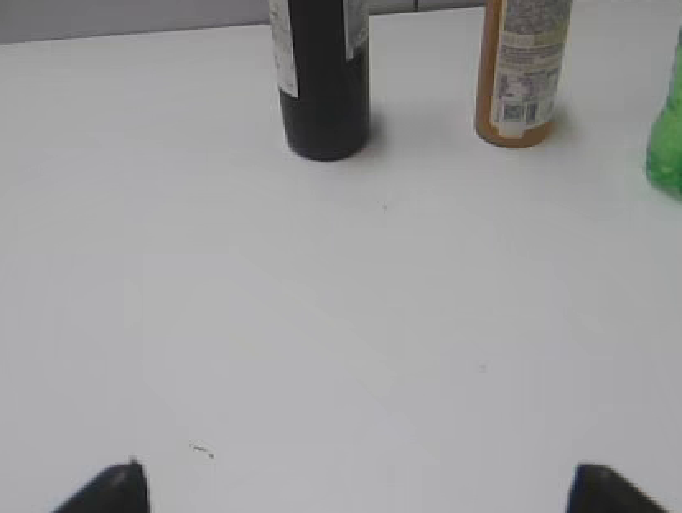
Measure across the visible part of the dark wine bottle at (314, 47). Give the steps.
Real span: about 5.6 cm
Opposite edges: (275, 49), (368, 46)
Span in pixels = sqrt((368 - 275)^2 + (49 - 46)^2) = 93 px
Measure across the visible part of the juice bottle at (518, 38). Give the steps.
Real span: about 4.7 cm
Opposite edges: (485, 35), (563, 44)
Span in pixels = sqrt((563 - 485)^2 + (44 - 35)^2) = 79 px
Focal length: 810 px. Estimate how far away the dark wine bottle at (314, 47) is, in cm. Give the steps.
Distance from the camera = focal length * real span / span in pixels = 810 * 5.6 / 93 = 48.8 cm
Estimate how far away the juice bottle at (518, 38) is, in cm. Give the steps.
Distance from the camera = focal length * real span / span in pixels = 810 * 4.7 / 79 = 48.2 cm
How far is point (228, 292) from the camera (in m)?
0.46
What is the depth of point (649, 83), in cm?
58.2
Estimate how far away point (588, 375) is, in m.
0.41
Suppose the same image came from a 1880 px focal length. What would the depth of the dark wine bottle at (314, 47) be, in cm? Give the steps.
Distance from the camera = focal length * real span / span in pixels = 1880 * 5.6 / 93 = 113.2 cm
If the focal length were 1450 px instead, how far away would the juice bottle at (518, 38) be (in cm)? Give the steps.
Distance from the camera = focal length * real span / span in pixels = 1450 * 4.7 / 79 = 86.3 cm
